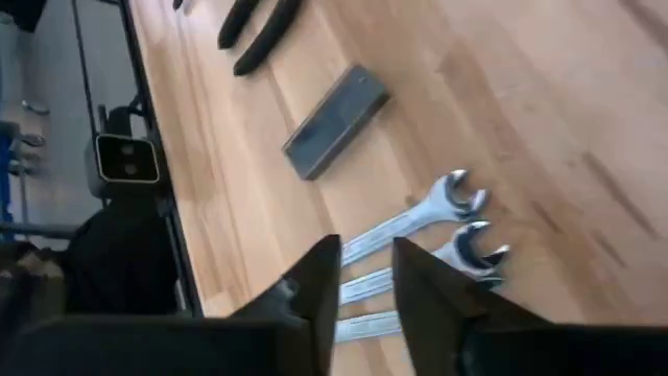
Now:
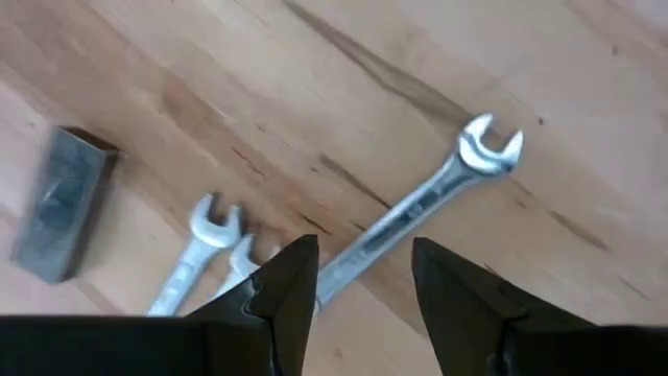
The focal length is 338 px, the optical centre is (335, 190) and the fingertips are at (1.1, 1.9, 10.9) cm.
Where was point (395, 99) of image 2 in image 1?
out of view
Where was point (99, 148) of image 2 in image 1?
[375, 89]
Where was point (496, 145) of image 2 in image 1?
out of view
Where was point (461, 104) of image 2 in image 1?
out of view
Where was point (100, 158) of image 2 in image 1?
[372, 96]
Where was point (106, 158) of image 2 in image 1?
[378, 98]
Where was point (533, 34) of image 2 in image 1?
out of view
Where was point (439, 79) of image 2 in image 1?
out of view
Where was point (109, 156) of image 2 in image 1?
[380, 97]
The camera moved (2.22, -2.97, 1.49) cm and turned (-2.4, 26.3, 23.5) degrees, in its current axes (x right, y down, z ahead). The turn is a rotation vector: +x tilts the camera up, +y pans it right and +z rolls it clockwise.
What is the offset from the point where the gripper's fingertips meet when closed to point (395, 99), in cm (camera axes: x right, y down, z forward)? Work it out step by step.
In image 1: out of view, so can't triangulate
Estimated depth: about 12.7 cm
Right of the camera = (x - centre x) * depth / focal length = (395 - 335) * 12.7 / 338 = 2.3 cm
Down from the camera = (y - centre y) * depth / focal length = (99 - 190) * 12.7 / 338 = -3.4 cm
From the fingertips = (right, down, depth) - fingertips = (2.3, -3.4, 12.7) - (1.1, 1.9, 10.9) = (1.2, -5.3, 1.8) cm
If I closed now, would that point be between the fingertips? no
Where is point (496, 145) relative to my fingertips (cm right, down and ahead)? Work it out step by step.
In image 1: out of view, so can't triangulate
Estimated depth: about 12.4 cm
Right of the camera = (x - centre x) * depth / focal length = (496 - 335) * 12.4 / 338 = 5.9 cm
Down from the camera = (y - centre y) * depth / focal length = (145 - 190) * 12.4 / 338 = -1.7 cm
From the fingertips = (right, down, depth) - fingertips = (5.9, -1.7, 12.4) - (1.1, 1.9, 10.9) = (4.8, -3.6, 1.5) cm
If I closed now, would that point be between the fingertips? no
